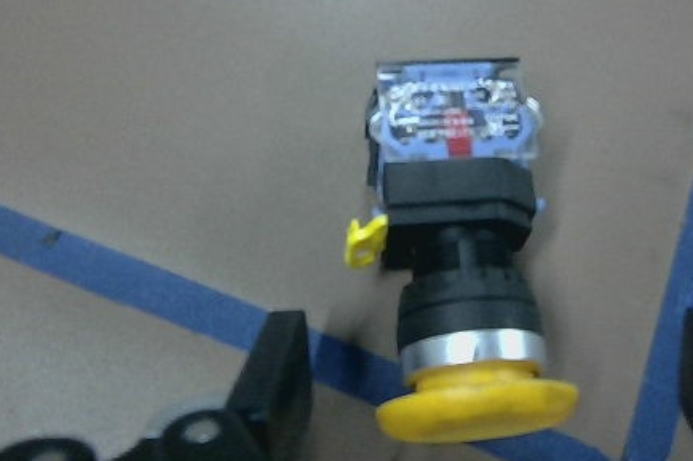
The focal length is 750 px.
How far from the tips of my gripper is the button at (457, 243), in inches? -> About 1.0 in.
